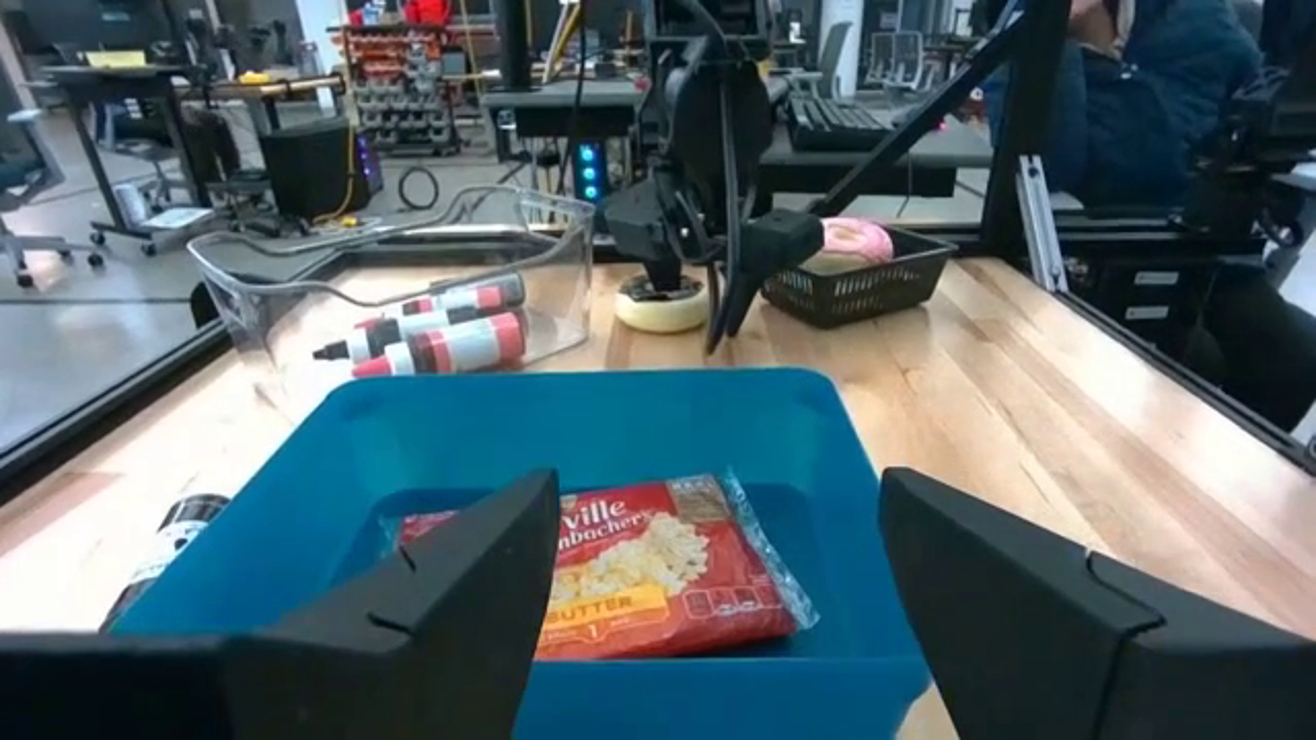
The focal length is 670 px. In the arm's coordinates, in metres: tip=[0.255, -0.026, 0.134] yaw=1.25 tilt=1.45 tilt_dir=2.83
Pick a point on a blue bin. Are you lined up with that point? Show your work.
Blue bin: pixel (352, 463)
Where the gripper would land if it went straight down: below the image
Gap right in the image ≈ -0.176 m
Gap up in the image ≈ 0.197 m
Image right, in the arm's axes = (cos(yaw), sin(yaw)) = (cos(1.25), sin(1.25)) = (0.315, 0.949)
Image up, in the arm's axes = (-sin(yaw), cos(yaw)) = (-0.949, 0.315)
Move = gap right × image right + gap up × image up = -0.176 × (0.315, 0.949) + 0.197 × (-0.949, 0.315) = (-0.242, -0.105) m
Goal = tip + move = (0.255, -0.026) + (-0.242, -0.105) = (0.013, -0.131) m
Length of the move = √((-0.242)² + (-0.105)²) = 0.264 m
Lined up (within 0.02 m)? 0.264 ≥ 0.02, so no
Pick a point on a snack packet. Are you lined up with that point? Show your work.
Snack packet: pixel (619, 560)
Where the gripper would land if it went straight down: below the image
Gap right in the image ≈ -0.034 m
Gap up in the image ≈ 0.133 m
Image right, in the arm's axes = (cos(yaw), sin(yaw)) = (cos(1.25), sin(1.25)) = (0.315, 0.949)
Image up, in the arm's axes = (-sin(yaw), cos(yaw)) = (-0.949, 0.315)
Move = gap right × image right + gap up × image up = -0.034 × (0.315, 0.949) + 0.133 × (-0.949, 0.315) = (-0.137, 0.010) m
Goal = tip + move = (0.255, -0.026) + (-0.137, 0.010) = (0.118, -0.016) m
Length of the move = √((-0.137)² + 0.010²) = 0.137 m
Lined up (within 0.02 m)? 0.137 ≥ 0.02, so no
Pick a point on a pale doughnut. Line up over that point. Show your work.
Pale doughnut: pixel (663, 309)
Where the gripper would land if it went straight down: below the image
Gap right in the image ≈ -0.016 m
Gap up in the image ≈ 0.423 m
Image right, in the arm's axes = (cos(yaw), sin(yaw)) = (cos(1.25), sin(1.25)) = (0.315, 0.949)
Image up, in the arm's axes = (-sin(yaw), cos(yaw)) = (-0.949, 0.315)
Move = gap right × image right + gap up × image up = -0.016 × (0.315, 0.949) + 0.423 × (-0.949, 0.315) = (-0.406, 0.118) m
Goal = tip + move = (0.255, -0.026) + (-0.406, 0.118) = (-0.151, 0.092) m
Length of the move = √((-0.406)² + 0.118²) = 0.423 m
Already lined up (within 0.02 m)? 0.423 ≥ 0.02, so no
